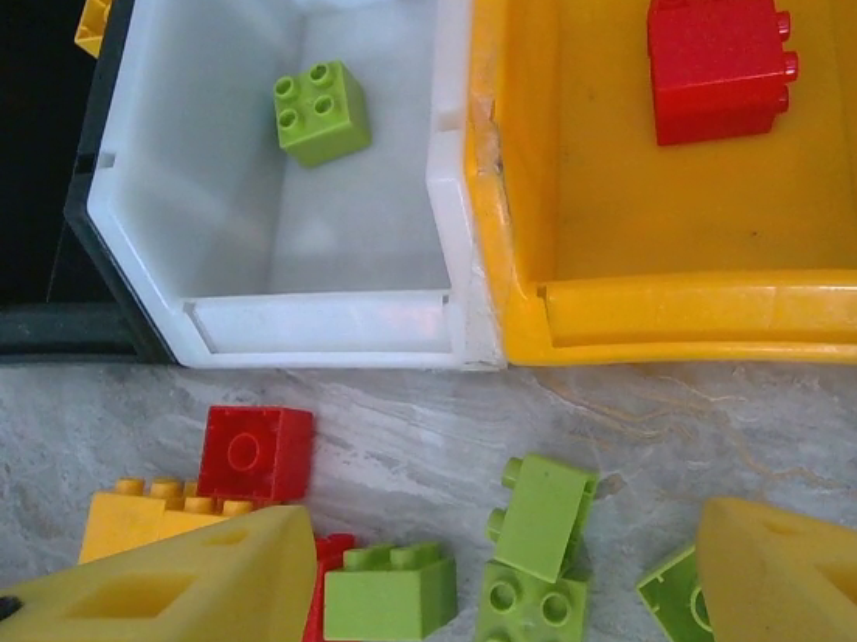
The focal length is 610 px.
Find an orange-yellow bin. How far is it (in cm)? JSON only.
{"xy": [829, 239], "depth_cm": 19.6}
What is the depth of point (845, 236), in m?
0.195
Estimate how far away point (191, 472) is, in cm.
24.2
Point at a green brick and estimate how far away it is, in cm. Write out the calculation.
Pixel: (536, 535)
Opposite edges: (522, 569), (557, 462)
Size in pixels = sqrt((557 - 522)^2 + (569 - 462)^2) = 113 px
True size: about 3.1 cm
Distance = focal length * true size / size in pixels = 610 * 3.1 / 113 = 16.7 cm
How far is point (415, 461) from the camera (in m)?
0.218
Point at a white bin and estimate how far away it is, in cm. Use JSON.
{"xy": [264, 262], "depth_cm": 24.9}
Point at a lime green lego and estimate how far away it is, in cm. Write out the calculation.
Pixel: (322, 120)
Opposite edges: (279, 128), (363, 97)
Size in pixels = sqrt((363 - 279)^2 + (128 - 97)^2) = 90 px
True size: about 3.7 cm
Distance = focal length * true size / size in pixels = 610 * 3.7 / 90 = 25.1 cm
